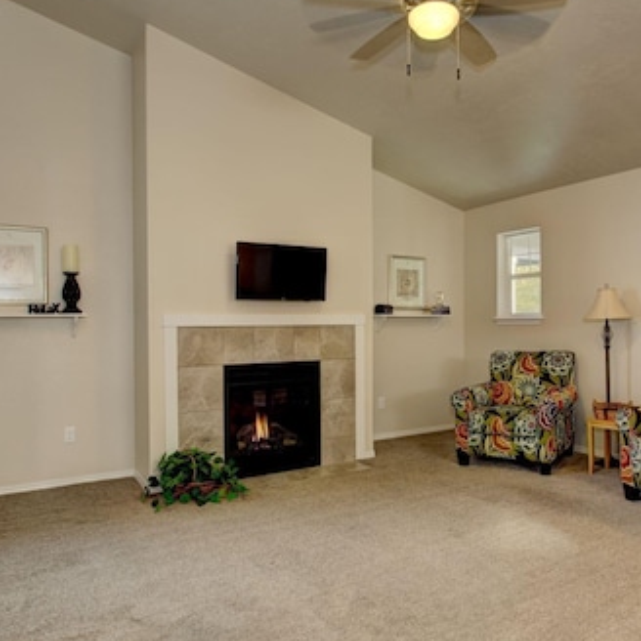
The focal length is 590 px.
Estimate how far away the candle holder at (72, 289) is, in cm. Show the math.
Endpoints: (71, 270), (71, 314)
Actual size ≈ 31.8 cm
Size in the image = 314 - 270 = 44 px
Depth = focal length * actual size / size in the image = 590 * 31.8 / 44 = 426.4 cm
